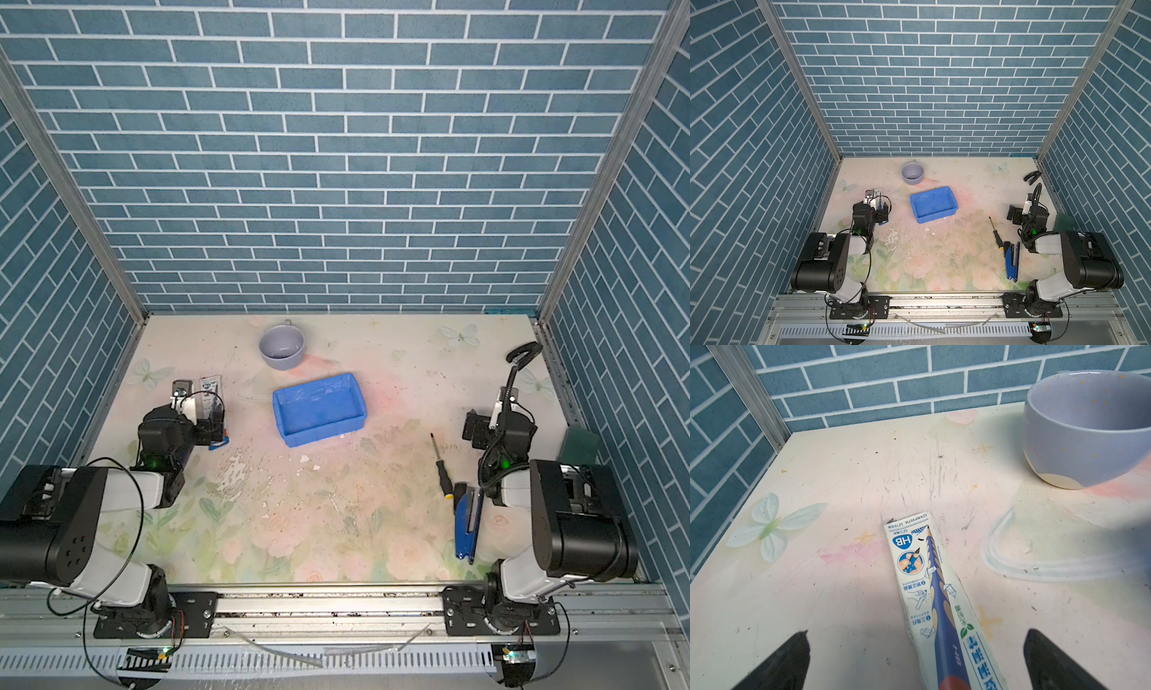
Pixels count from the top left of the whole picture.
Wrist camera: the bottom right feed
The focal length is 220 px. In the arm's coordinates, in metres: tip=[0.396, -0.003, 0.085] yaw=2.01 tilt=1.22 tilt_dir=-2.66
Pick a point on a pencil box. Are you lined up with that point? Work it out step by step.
Pencil box: pixel (928, 587)
Spot straight below the gripper: (926, 665)
Gap right in the picture ≈ 0.004 m
Gap up in the picture ≈ 0.048 m
Picture right, in the arm's axes = (cos(yaw), sin(yaw)) = (cos(2.01), sin(2.01)) = (-0.425, 0.905)
Picture up, in the arm's axes = (-sin(yaw), cos(yaw)) = (-0.905, -0.425)
Move = gap right · picture right + gap up · picture up = 0.004 · (-0.425, 0.905) + 0.048 · (-0.905, -0.425) = (-0.045, -0.017) m
Goal = tip + move = (0.396, -0.003) + (-0.045, -0.017) = (0.351, -0.020) m
Length of the move = √((-0.045)² + (-0.017)²) = 0.048 m
Lined up (within 0.02 m)? 0.048 ≥ 0.02, so no
